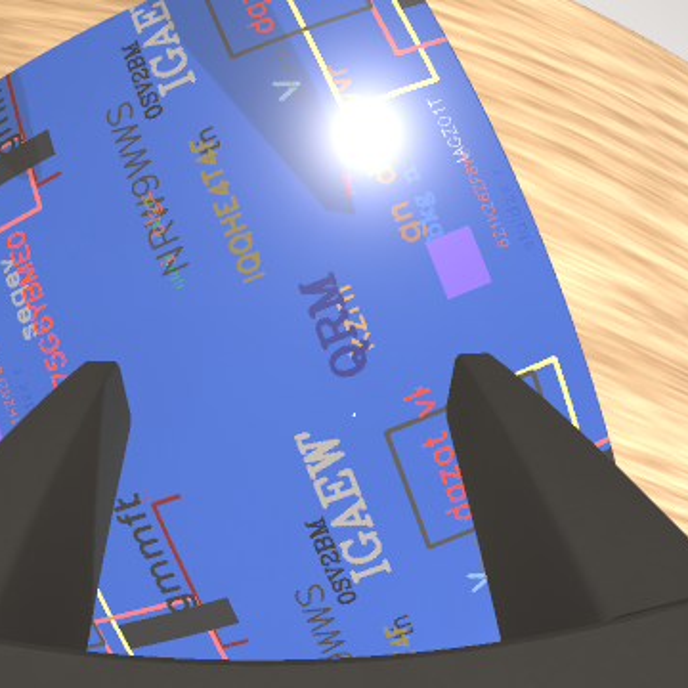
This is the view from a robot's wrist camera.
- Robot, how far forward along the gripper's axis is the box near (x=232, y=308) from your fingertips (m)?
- Still 0.030 meters.
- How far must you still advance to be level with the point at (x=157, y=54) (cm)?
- Something like 6.5 centimeters.
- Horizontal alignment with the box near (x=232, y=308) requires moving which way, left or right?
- The answer is left.
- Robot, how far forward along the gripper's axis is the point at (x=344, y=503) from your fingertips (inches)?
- Still 0.2 inches.
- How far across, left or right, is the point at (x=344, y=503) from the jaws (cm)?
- Roughly 1.3 centimeters to the right for the point at (x=344, y=503).
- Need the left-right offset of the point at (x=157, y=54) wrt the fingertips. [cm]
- Something like 3.1 centimeters to the left.
